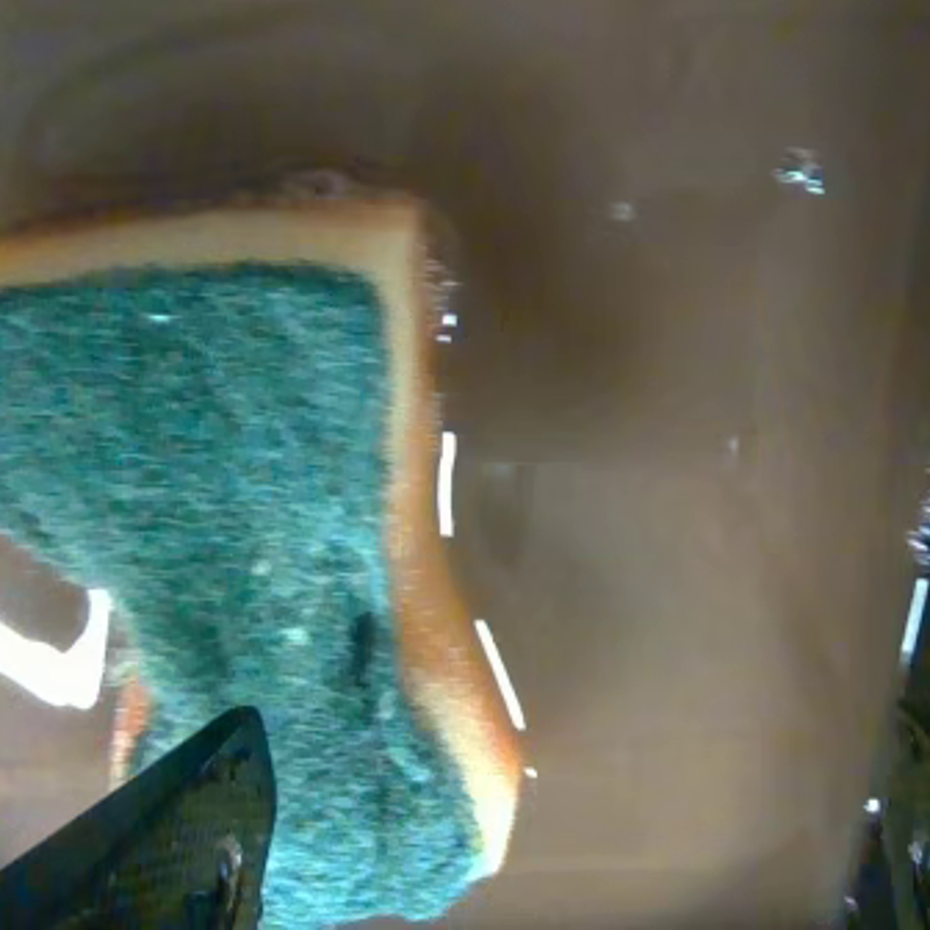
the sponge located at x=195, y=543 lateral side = left
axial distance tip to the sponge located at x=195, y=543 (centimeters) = 2.1
